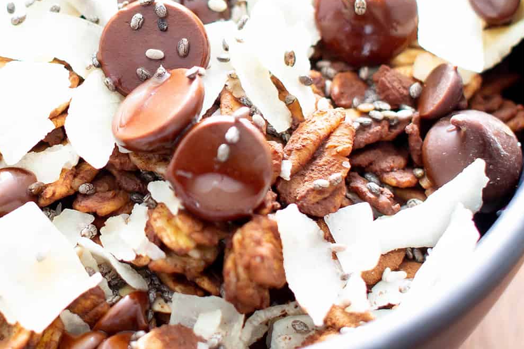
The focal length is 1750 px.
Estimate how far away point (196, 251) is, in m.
0.211
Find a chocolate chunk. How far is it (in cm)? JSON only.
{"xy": [151, 43], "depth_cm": 22.0}
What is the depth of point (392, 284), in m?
0.213
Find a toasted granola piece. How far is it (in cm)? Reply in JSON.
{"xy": [317, 163], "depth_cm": 21.6}
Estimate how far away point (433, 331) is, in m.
0.192
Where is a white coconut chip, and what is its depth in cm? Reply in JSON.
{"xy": [29, 266], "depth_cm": 20.8}
